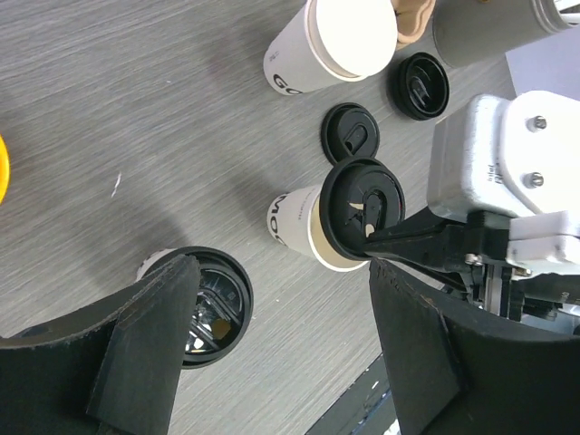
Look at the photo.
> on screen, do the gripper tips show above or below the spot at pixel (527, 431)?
above
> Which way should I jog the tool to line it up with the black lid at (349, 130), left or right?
right
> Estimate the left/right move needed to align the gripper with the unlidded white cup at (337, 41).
right by 4.4 cm
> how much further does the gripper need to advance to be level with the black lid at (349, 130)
around 28.3 cm
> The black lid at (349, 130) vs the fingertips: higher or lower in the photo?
higher
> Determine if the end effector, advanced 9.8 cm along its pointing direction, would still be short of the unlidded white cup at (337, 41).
yes
